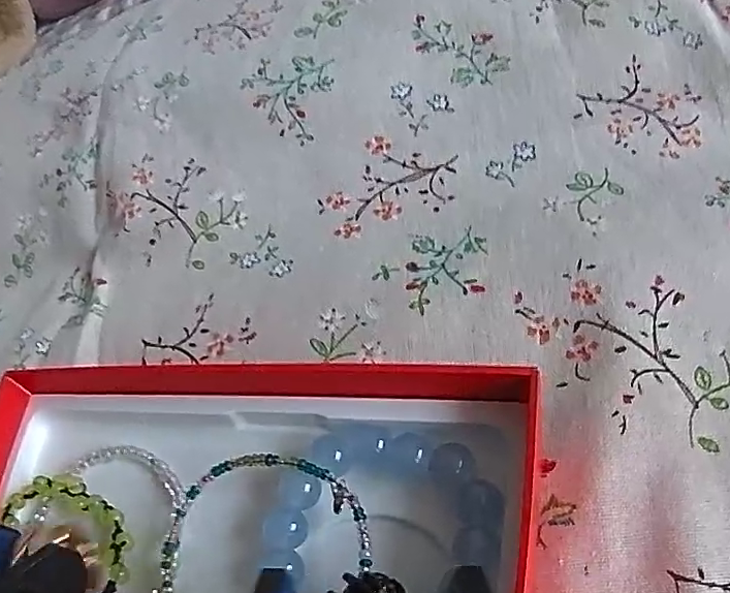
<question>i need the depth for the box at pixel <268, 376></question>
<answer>0.170m</answer>
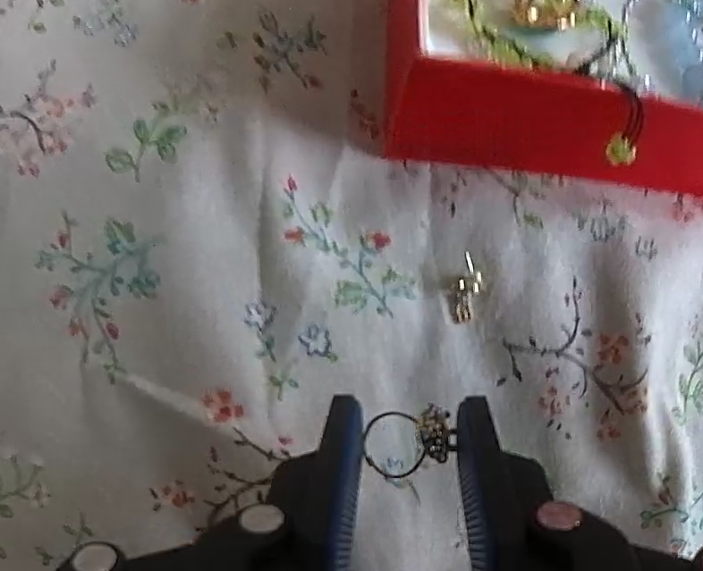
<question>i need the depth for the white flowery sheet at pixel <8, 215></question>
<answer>0.167m</answer>
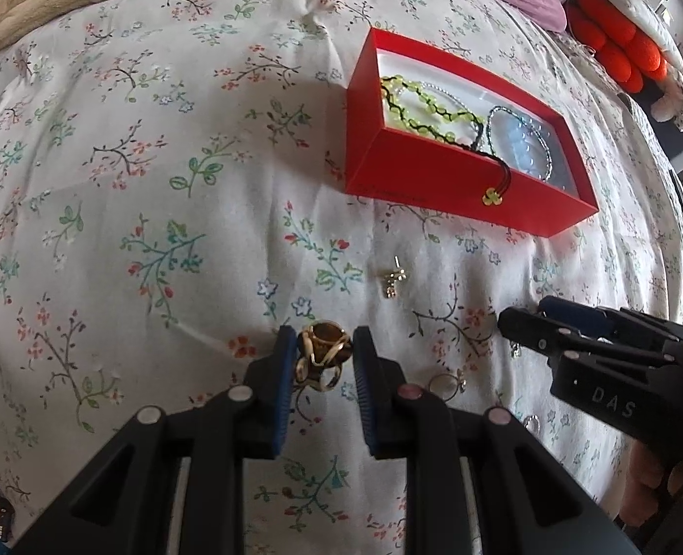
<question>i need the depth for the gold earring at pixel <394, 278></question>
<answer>0.158m</answer>
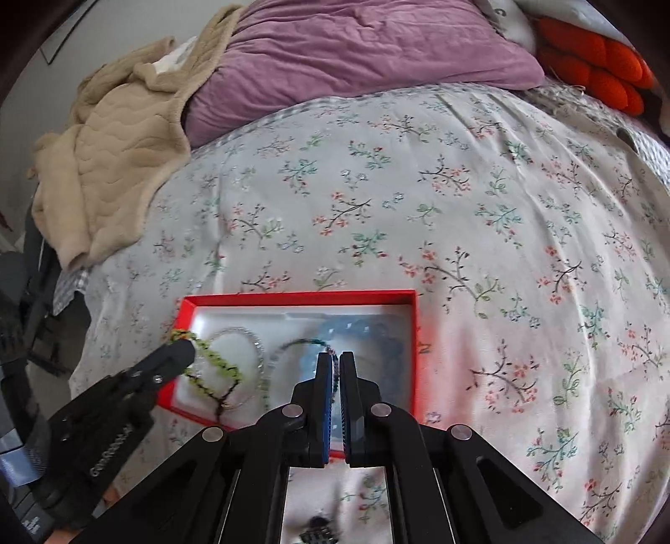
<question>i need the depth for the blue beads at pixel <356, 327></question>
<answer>0.155m</answer>
